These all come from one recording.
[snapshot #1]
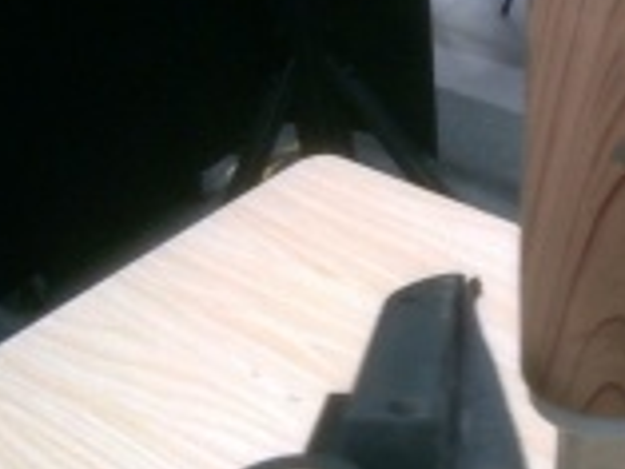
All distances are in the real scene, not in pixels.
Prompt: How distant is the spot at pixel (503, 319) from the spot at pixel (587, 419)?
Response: 42.6 cm

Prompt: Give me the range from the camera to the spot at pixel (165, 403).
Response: 50.5 cm

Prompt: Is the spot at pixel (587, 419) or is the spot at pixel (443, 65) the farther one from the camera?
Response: the spot at pixel (443, 65)

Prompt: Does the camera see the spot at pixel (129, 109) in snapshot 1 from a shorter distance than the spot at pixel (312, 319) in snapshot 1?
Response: no

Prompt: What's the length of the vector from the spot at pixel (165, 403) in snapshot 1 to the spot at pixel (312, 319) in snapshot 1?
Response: 9.7 cm

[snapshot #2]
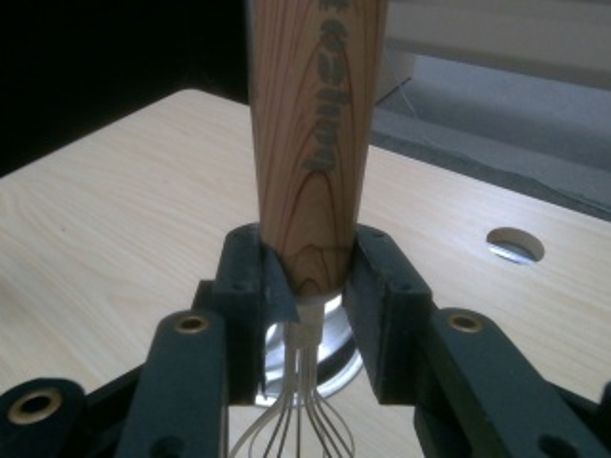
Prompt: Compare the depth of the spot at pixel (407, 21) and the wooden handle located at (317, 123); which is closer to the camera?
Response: the wooden handle located at (317, 123)

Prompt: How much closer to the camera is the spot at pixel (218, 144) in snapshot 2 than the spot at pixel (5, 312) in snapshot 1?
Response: 86.9 cm

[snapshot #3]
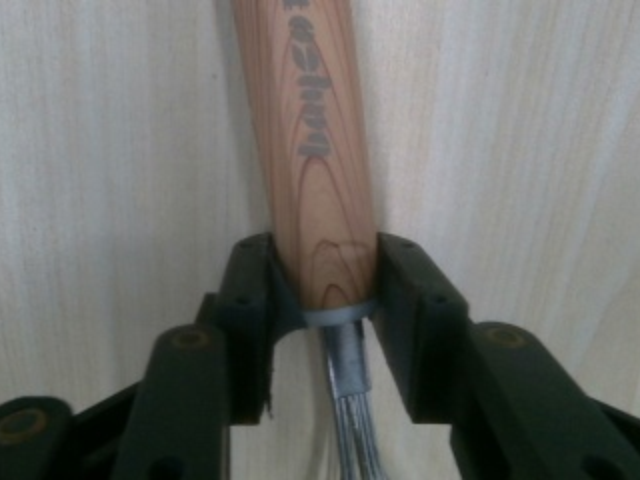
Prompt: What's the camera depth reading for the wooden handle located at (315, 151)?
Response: 7.7 cm

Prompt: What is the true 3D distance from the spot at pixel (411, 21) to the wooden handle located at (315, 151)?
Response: 4.8 cm

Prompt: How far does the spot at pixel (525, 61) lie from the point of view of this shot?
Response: 10.8 cm

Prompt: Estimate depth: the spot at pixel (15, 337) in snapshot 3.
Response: 11.1 cm

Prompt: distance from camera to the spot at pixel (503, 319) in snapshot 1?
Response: 50.8 cm

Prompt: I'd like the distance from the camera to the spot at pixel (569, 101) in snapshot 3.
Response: 11.3 cm

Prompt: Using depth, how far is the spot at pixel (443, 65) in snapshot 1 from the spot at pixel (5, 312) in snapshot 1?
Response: 123.6 cm

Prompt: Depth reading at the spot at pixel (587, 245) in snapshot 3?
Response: 12.7 cm

